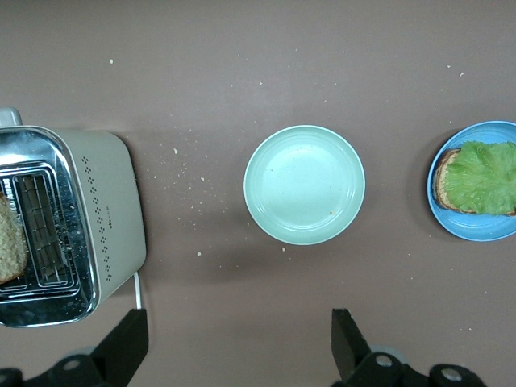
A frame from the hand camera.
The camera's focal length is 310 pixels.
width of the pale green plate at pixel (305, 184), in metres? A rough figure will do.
The real width of the pale green plate at pixel (305, 184) is roughly 0.20 m.
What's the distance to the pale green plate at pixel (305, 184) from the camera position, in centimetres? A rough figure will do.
The camera is separated from the pale green plate at pixel (305, 184) by 53 cm.
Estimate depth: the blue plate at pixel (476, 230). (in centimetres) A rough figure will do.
The blue plate at pixel (476, 230) sits 53 cm from the camera.
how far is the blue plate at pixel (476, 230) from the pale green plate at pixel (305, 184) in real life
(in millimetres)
Measured point to point, the pale green plate at pixel (305, 184) and the blue plate at pixel (476, 230) are 306 mm apart.
